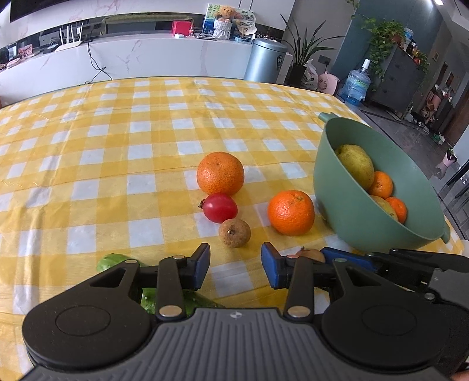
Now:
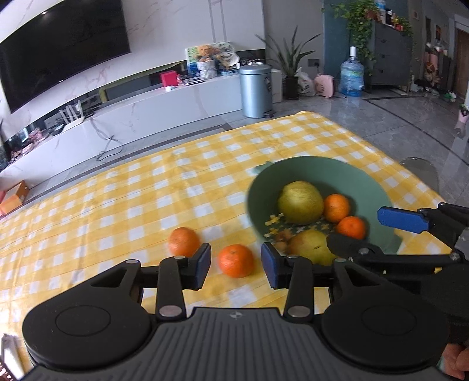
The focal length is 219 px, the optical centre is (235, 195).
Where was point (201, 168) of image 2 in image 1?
[228, 104]
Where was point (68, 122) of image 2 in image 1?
[63, 43]
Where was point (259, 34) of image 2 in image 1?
[284, 15]
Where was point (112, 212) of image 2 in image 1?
[108, 122]
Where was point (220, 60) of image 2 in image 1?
[238, 25]
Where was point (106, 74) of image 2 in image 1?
[119, 4]
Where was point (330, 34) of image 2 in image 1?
[350, 40]
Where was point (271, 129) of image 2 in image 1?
[299, 95]
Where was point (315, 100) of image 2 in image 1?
hidden
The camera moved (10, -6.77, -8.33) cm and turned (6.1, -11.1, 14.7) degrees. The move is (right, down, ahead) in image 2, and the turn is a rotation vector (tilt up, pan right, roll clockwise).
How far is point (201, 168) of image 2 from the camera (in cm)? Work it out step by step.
Match in image 1: (228, 104)
Lens distortion: too large to triangulate
Depth by eye ≈ 47.2 cm
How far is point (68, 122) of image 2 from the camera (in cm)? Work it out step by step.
Match in image 1: (63, 43)
Lens distortion: too large to triangulate
Depth by eye ≈ 137.1 cm
